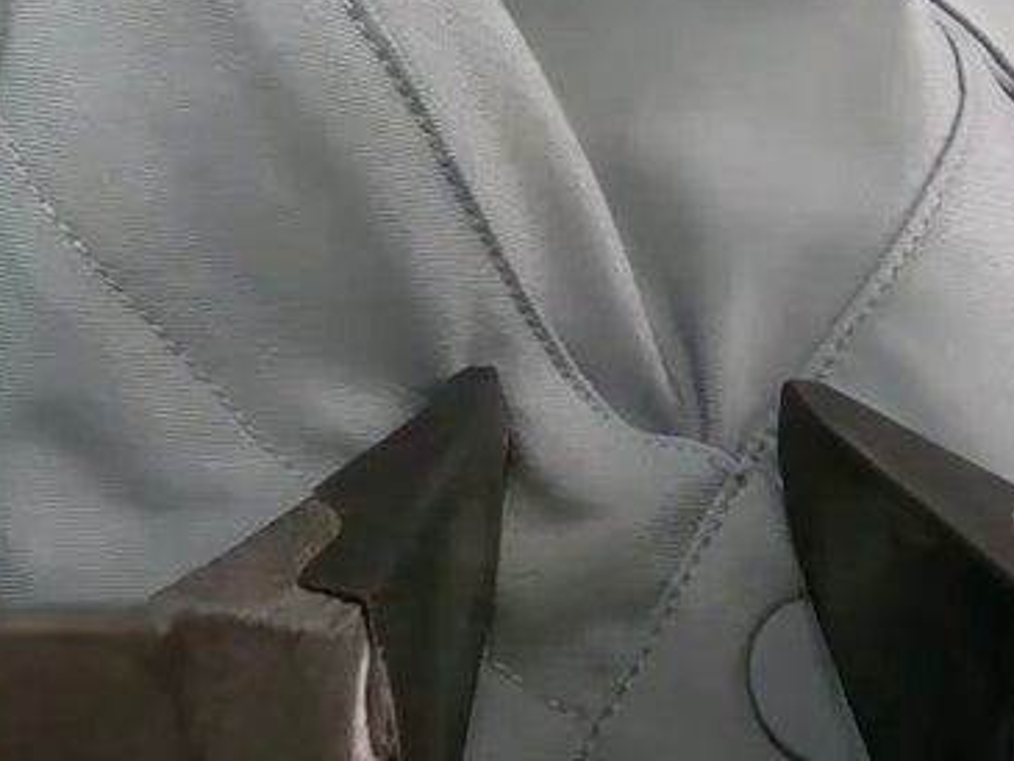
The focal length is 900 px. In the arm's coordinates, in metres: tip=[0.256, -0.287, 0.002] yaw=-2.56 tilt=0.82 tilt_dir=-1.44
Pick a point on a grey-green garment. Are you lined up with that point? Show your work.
Grey-green garment: pixel (245, 90)
Where the gripper would land, going straight down: (635, 427)
Error right in the picture ~ -0.050 m
Error up in the picture ~ 0.030 m
Picture right, in the arm's axes = (cos(yaw), sin(yaw)) = (cos(-2.56), sin(-2.56)) = (-0.836, -0.549)
Picture up, in the arm's axes = (-sin(yaw), cos(yaw)) = (0.549, -0.836)
Move = error right * picture right + error up * picture up = -0.050 * (-0.836, -0.549) + 0.030 * (0.549, -0.836) = (0.058, 0.002) m
Target = tip + move = (0.256, -0.287) + (0.058, 0.002) = (0.314, -0.285) m
Length of the move = sqrt(0.058**2 + 0.002**2) = 0.058 m
Lined up (within 0.02 m)? 0.058 >= 0.02, so no
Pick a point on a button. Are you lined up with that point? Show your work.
Button: pixel (801, 709)
Where the gripper would land, going straight down: (635, 427)
Error right in the picture ~ 0.020 m
Error up in the picture ~ -0.032 m
Picture right, in the arm's axes = (cos(yaw), sin(yaw)) = (cos(-2.56), sin(-2.56)) = (-0.836, -0.549)
Picture up, in the arm's axes = (-sin(yaw), cos(yaw)) = (0.549, -0.836)
Move = error right * picture right + error up * picture up = 0.020 * (-0.836, -0.549) + (-0.032) * (0.549, -0.836) = (-0.034, 0.016) m
Target = tip + move = (0.256, -0.287) + (-0.034, 0.016) = (0.222, -0.271) m
Length of the move = sqrt((-0.034)**2 + 0.016**2) = 0.038 m
Lined up (within 0.02 m)? 0.038 >= 0.02, so no
